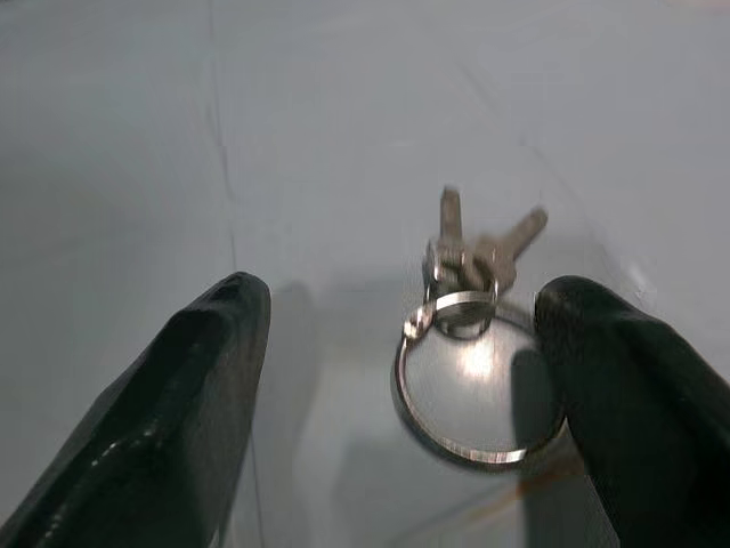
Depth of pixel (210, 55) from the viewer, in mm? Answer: approximately 215 millimetres
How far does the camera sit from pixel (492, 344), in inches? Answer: approximately 4.4 inches
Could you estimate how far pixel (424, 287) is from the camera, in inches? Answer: approximately 4.9 inches
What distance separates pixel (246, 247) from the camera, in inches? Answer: approximately 5.4 inches
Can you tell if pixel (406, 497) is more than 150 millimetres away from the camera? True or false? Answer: false
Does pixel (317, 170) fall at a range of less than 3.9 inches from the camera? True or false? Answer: false
